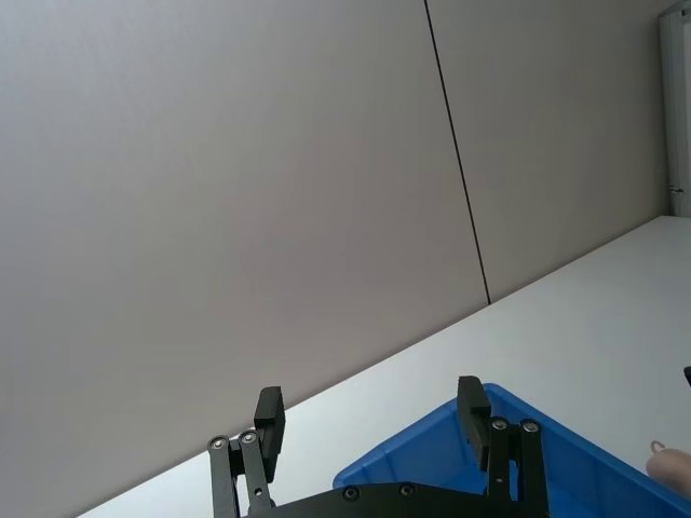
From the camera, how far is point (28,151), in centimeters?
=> Around 42.4 centimeters
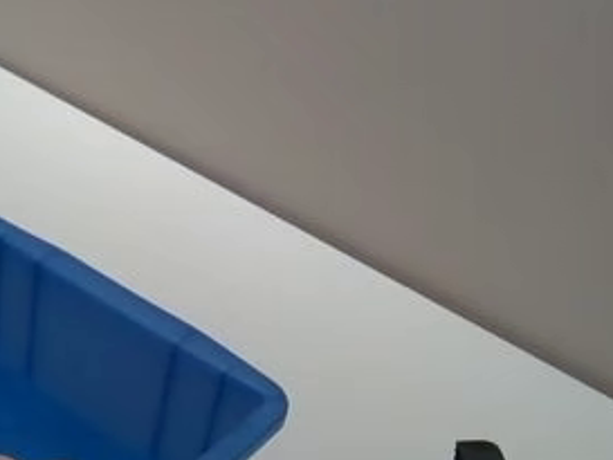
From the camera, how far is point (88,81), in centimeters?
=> Around 67.1 centimeters
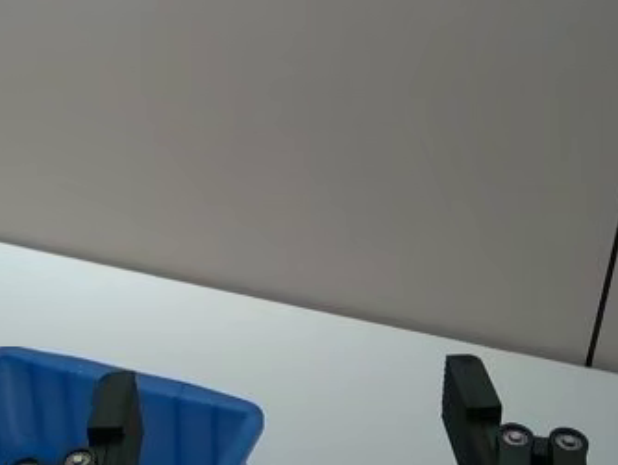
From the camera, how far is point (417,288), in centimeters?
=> Around 62.4 centimeters
